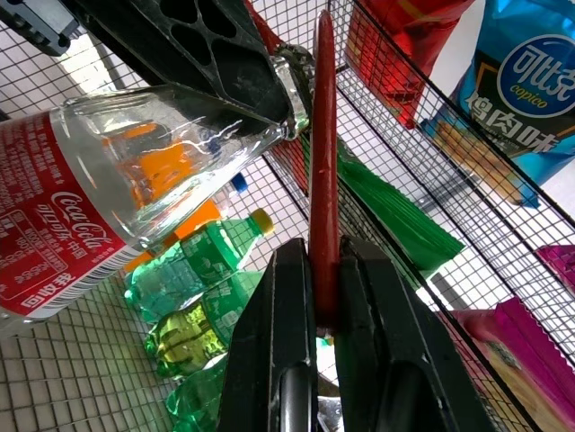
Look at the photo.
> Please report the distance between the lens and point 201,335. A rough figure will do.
31 centimeters
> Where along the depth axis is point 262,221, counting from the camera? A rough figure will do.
37 centimeters
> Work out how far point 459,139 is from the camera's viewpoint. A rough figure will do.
30 centimeters
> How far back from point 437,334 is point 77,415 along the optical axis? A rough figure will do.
14 centimeters
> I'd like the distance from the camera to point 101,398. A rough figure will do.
23 centimeters
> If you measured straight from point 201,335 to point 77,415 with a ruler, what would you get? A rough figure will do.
12 centimeters
